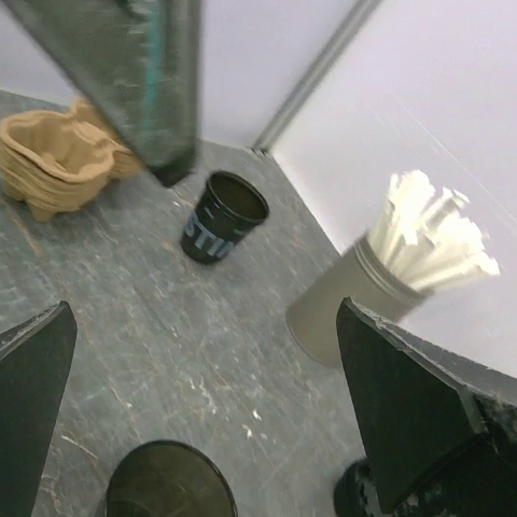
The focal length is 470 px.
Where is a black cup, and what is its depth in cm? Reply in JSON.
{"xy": [210, 245], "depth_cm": 56.7}
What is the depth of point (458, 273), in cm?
48.3
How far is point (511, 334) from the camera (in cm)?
64.3
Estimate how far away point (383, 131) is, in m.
0.808
